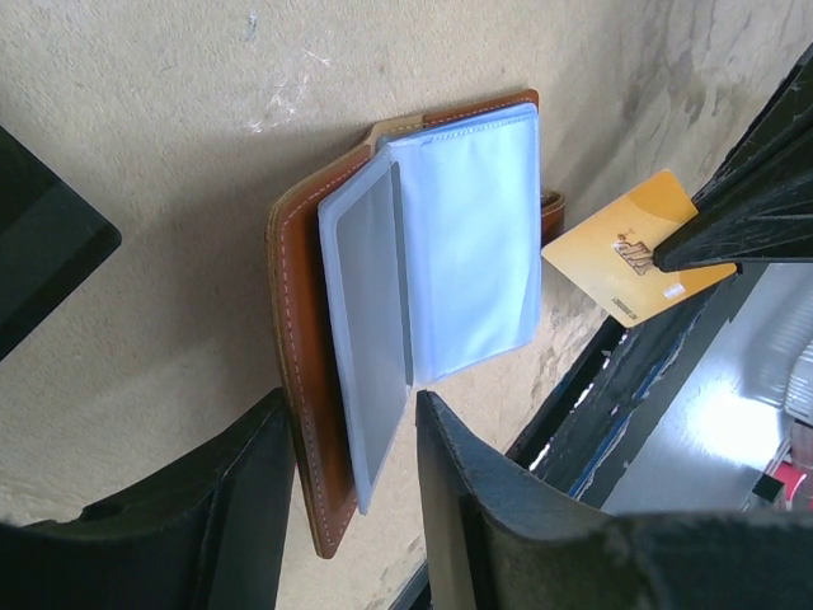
Are my finger tips less than 66 millimetres off from the gold-orange card? No.
How far must the arm move sideways so the gripper is aligned with the card holder at x=306, y=362? Roughly is fine. Spell it out. Ten millimetres left.
the depth at the card holder at x=306, y=362? Roughly is fine. Spell it out. One hundred twenty-three millimetres.
